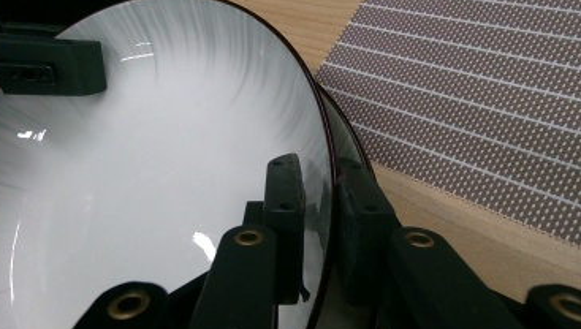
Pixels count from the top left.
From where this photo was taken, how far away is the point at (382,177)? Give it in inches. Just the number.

5.5

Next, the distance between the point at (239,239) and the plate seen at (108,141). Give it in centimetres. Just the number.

13.3

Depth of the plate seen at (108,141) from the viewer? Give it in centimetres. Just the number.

17.1

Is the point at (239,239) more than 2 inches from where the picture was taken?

Yes.

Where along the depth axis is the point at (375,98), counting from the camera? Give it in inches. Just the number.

6.1

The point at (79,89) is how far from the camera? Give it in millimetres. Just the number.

153

